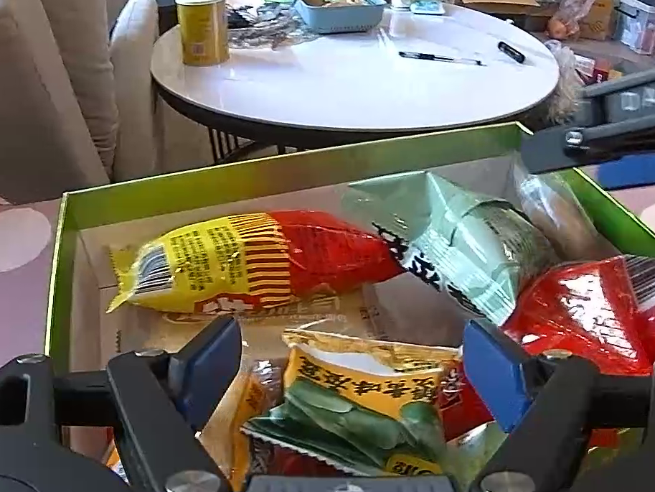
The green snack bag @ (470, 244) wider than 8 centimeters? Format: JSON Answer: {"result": false}
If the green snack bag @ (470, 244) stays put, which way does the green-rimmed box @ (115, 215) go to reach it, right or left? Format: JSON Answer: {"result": "right"}
